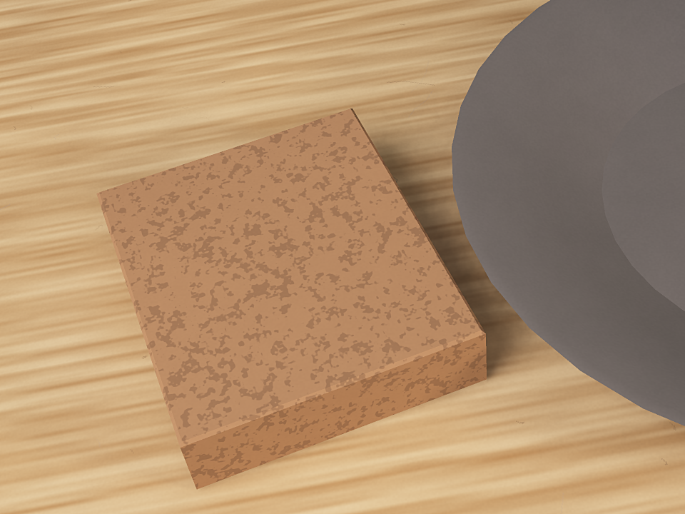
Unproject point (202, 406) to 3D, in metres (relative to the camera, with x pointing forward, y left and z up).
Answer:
(0.268, 0.032, -0.035)

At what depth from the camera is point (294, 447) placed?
279 millimetres

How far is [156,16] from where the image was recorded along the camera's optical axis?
403 mm

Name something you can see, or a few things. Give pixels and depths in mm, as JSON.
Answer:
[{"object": "box", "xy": [287, 295], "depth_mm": 287}]

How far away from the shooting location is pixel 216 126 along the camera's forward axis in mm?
362

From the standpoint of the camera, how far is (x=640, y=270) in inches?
11.87

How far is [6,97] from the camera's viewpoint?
0.382 metres

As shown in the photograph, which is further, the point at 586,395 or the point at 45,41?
the point at 45,41

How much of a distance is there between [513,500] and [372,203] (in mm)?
86

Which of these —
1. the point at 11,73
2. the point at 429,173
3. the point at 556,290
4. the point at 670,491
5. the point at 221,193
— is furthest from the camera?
the point at 11,73

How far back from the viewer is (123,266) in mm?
300

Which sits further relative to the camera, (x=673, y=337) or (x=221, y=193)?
(x=221, y=193)

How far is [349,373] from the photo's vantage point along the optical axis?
0.885 ft

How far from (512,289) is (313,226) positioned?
0.055m

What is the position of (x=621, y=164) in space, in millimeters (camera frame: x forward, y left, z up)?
(327, -79, 26)

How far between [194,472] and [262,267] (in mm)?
55

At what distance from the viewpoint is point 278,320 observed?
28.2cm

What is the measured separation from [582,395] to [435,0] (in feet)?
0.540
